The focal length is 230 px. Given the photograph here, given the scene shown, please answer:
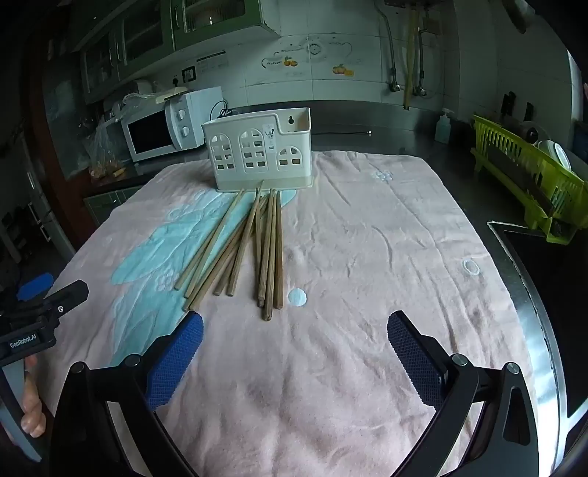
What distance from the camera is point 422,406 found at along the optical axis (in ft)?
0.425

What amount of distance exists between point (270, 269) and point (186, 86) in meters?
1.245

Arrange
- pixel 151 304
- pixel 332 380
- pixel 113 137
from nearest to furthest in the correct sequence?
pixel 332 380, pixel 151 304, pixel 113 137

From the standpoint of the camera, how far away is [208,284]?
248 millimetres

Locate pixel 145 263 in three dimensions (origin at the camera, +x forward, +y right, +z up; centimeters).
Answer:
(29.0, -22.3, -2.0)

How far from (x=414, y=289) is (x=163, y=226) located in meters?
0.397

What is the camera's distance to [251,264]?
0.894 feet

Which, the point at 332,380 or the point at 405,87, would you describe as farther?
the point at 405,87

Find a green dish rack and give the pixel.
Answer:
(529, 180)

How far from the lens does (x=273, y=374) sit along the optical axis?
171 mm

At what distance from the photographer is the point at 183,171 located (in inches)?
22.56

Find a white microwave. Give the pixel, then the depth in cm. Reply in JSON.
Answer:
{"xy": [165, 123], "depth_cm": 71.9}

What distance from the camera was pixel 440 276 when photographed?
0.227 meters

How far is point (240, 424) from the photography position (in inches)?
5.38

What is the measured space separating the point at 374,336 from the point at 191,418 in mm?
180

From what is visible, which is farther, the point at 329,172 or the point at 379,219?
the point at 329,172

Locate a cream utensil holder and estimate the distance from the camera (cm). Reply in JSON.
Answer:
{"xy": [259, 147], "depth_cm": 35.8}

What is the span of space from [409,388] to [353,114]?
1.091 m

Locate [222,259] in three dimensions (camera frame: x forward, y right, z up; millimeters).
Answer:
(276, -88, -13)

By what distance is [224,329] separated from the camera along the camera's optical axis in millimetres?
207
